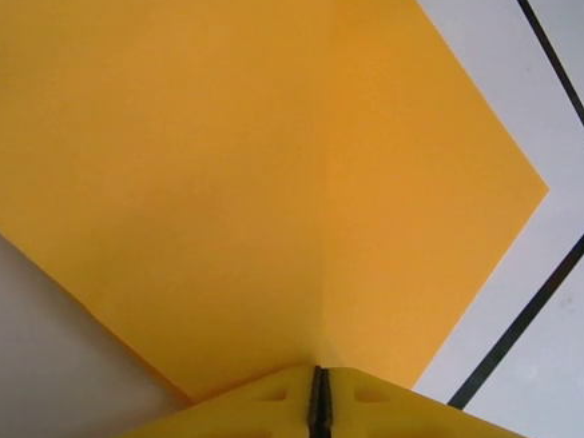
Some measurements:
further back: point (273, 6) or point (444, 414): point (273, 6)
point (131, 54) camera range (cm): 8.7
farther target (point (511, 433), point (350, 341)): point (350, 341)
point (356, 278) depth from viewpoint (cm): 10.3
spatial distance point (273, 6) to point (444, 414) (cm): 7.6
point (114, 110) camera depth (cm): 8.5
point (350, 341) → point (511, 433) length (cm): 3.9
